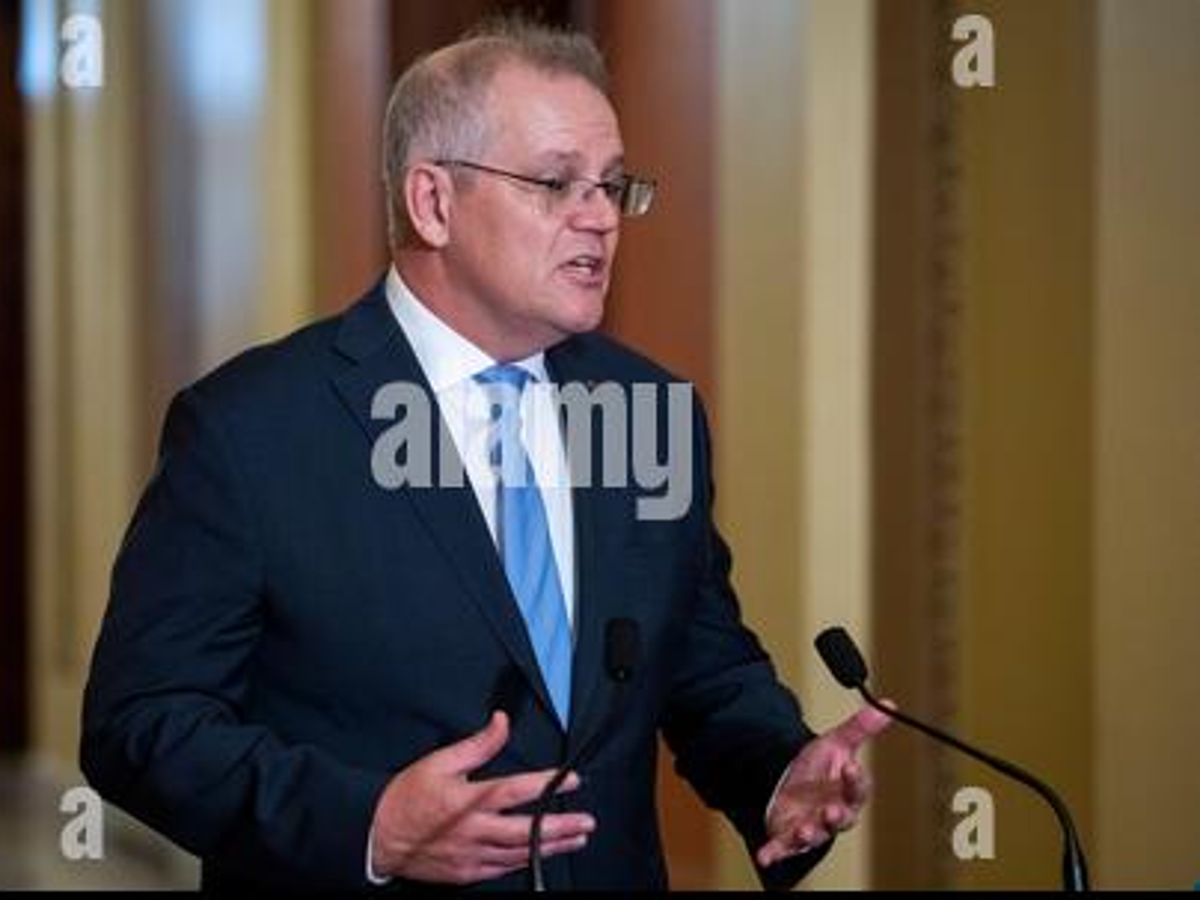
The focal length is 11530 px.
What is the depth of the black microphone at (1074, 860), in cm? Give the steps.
Opposite edges: (818, 631), (1089, 879)
Actual size across the line of sight ≈ 26.4 cm
Size in pixels = √((1089 - 818)² + (879 - 631)²) = 367 px
Depth = focal length · actual size / size in pixels = 11530 · 26.4 / 367 = 829.4 cm
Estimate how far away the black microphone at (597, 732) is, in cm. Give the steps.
Opposite edges: (634, 622), (531, 878)
Actual size across the line of sight ≈ 19.8 cm
Size in pixels = √((634 - 531)² + (878 - 622)²) = 276 px
Depth = focal length · actual size / size in pixels = 11530 · 19.8 / 276 = 827.2 cm
